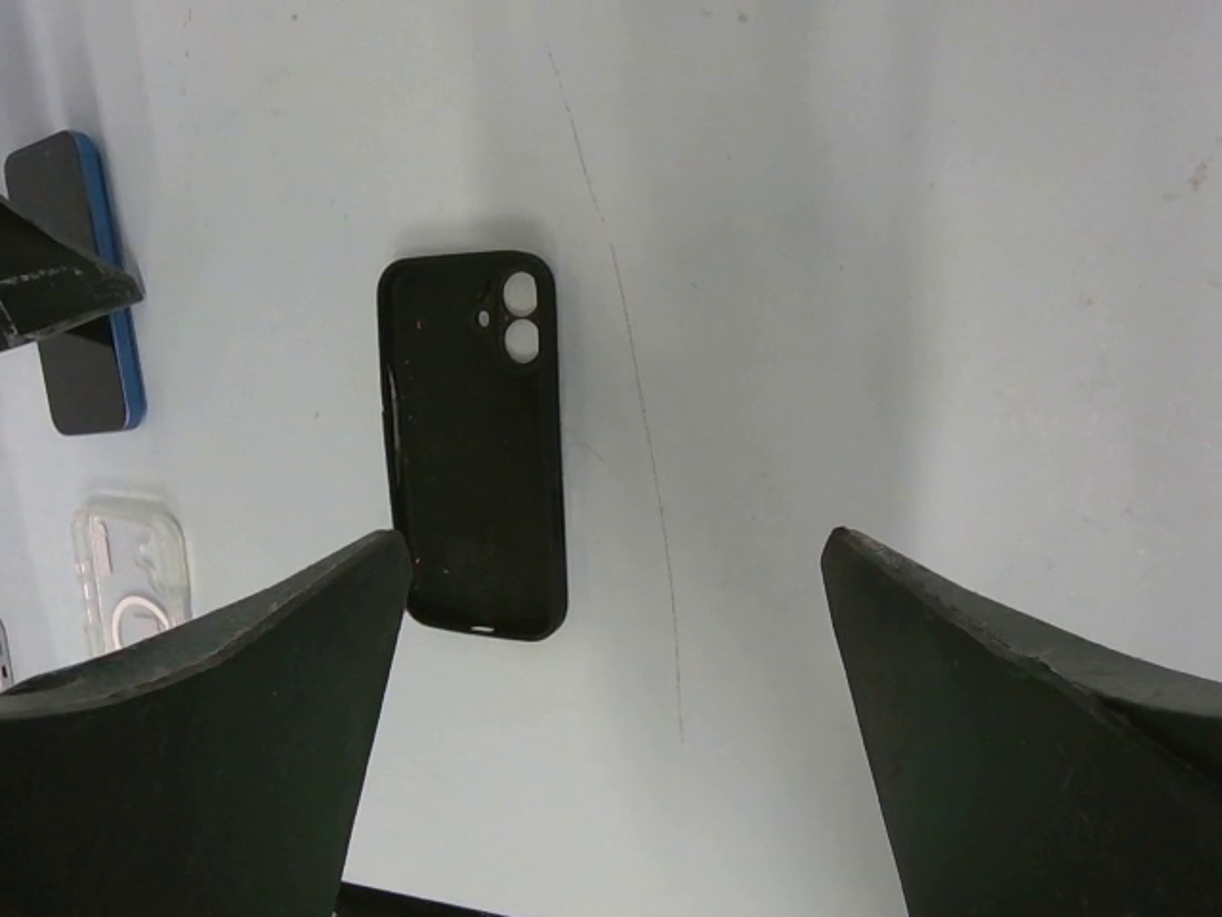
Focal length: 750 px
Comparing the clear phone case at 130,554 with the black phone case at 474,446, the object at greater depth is the clear phone case.
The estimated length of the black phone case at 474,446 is 6 inches.
